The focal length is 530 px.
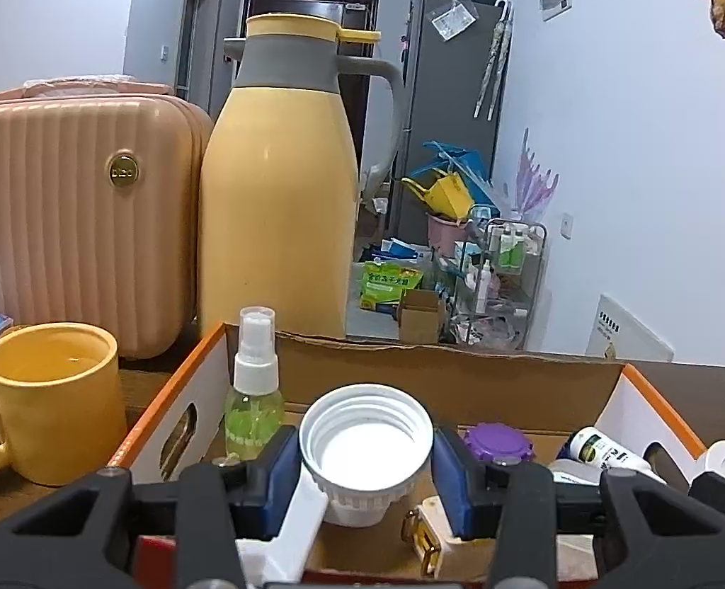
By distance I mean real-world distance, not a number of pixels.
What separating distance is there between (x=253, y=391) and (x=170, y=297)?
0.677 ft

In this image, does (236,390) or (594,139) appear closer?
(236,390)

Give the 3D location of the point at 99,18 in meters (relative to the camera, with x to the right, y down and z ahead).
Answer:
(-1.332, -1.409, 2.181)

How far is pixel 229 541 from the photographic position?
0.229 feet

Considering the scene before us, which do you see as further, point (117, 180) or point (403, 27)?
point (403, 27)

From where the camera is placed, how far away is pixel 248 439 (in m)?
0.259

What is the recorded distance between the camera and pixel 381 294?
270.2 centimetres

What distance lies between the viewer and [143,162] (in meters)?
0.382

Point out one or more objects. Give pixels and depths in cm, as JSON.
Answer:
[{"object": "white tube", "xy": [608, 449], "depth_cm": 31.5}, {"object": "yellow thermos jug", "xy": [279, 205], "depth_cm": 40.6}, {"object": "yellow mug", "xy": [45, 400], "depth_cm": 26.3}, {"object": "purple cap", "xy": [496, 442], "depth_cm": 35.9}, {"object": "orange cardboard box", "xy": [640, 386], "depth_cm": 35.6}, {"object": "peach case", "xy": [52, 219], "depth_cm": 39.1}]

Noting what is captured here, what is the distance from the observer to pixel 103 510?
7.5cm

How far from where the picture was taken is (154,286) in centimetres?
41.5

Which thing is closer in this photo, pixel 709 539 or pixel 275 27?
pixel 709 539

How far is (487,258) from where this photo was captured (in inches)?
79.37

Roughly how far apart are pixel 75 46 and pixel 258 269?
2.600m

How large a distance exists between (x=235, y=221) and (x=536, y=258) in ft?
5.741

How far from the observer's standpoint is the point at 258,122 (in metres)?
0.394

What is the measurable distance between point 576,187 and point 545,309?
478 millimetres

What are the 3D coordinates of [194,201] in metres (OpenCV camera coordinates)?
(-0.141, -0.078, 0.424)
